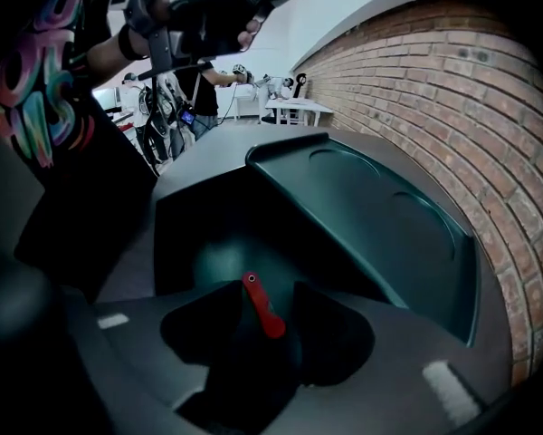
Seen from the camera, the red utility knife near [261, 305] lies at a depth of 97 millimetres.
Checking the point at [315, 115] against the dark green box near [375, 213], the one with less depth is the dark green box near [375, 213].
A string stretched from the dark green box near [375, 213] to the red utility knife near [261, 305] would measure 116 millimetres.
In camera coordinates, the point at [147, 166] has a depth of 213 millimetres.
